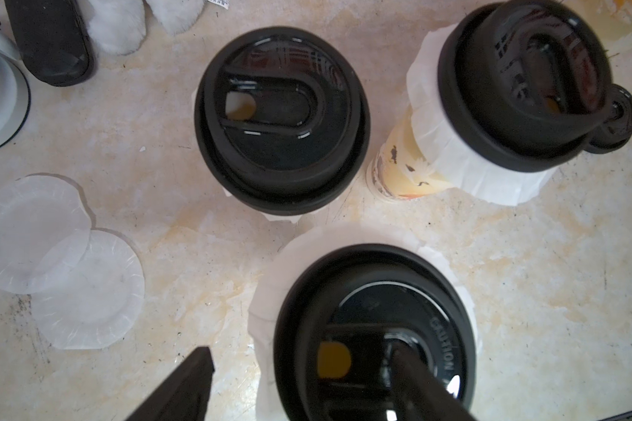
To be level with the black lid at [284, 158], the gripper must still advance 0.05 meters.
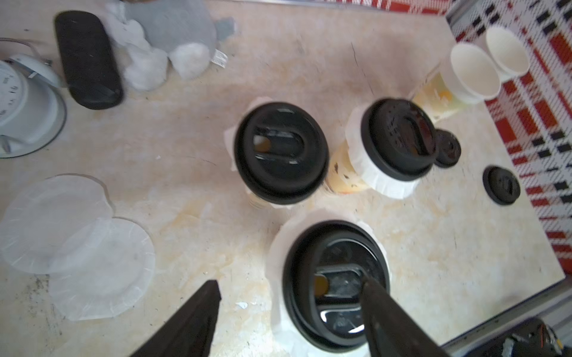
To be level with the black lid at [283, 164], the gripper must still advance 0.09 meters.
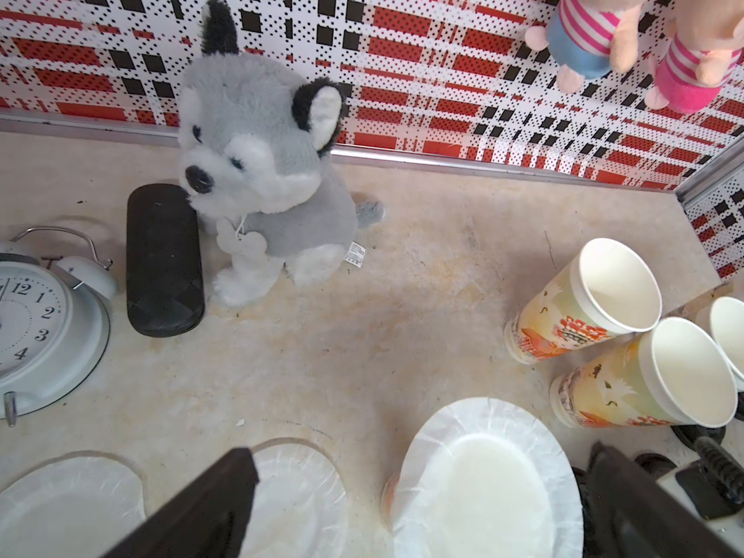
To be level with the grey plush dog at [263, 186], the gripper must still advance 0.20 meters.
